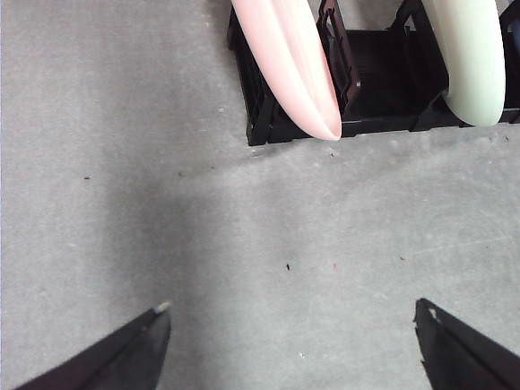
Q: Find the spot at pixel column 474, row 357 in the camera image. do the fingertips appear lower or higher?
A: In the camera image, the fingertips appear higher than the spot at pixel column 474, row 357.
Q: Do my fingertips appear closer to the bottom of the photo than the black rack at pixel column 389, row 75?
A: Yes.
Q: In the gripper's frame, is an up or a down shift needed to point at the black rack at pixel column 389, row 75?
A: Go up.
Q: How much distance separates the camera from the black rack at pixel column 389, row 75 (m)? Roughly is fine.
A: Estimated at 0.43 metres.
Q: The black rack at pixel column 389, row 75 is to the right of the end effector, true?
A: yes
